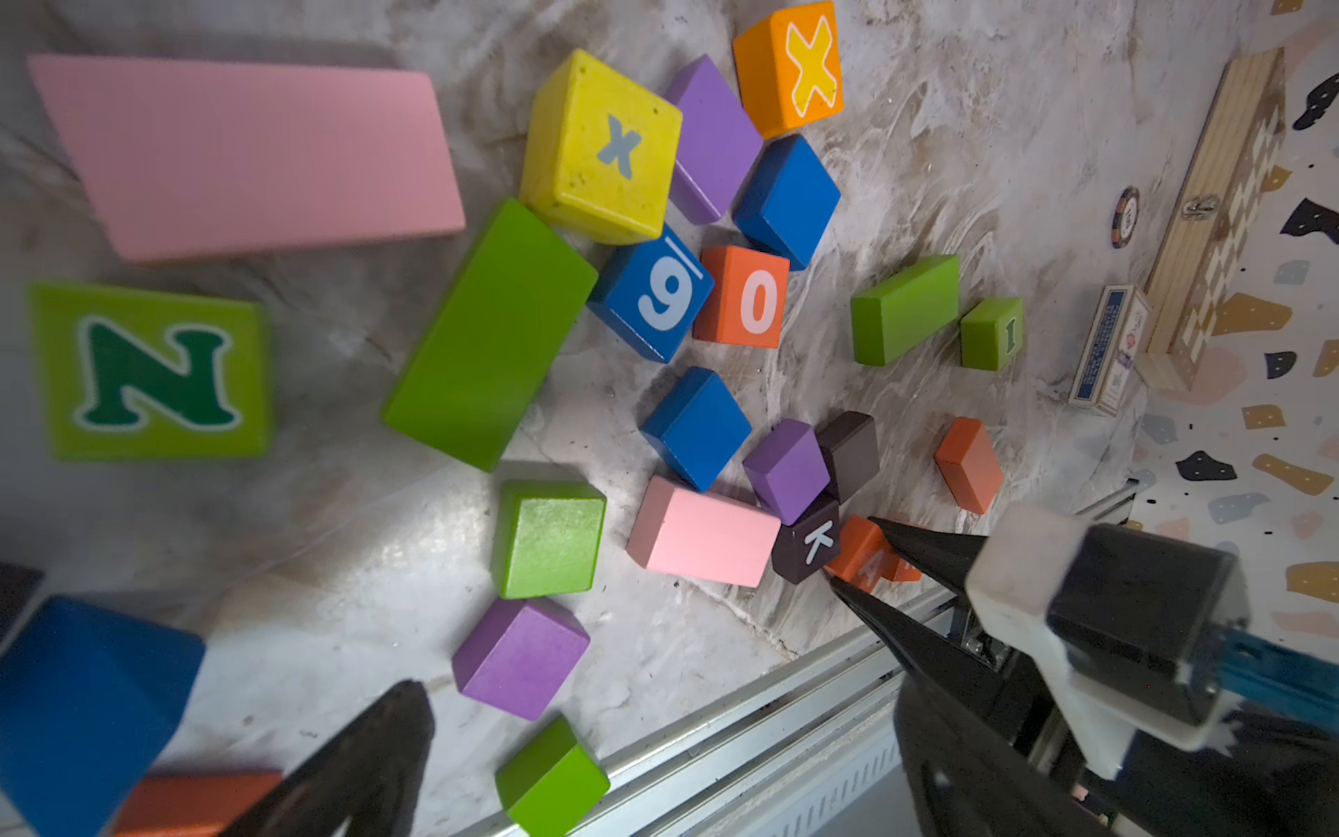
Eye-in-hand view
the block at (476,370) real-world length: 5.9 cm
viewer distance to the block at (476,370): 11.9 cm
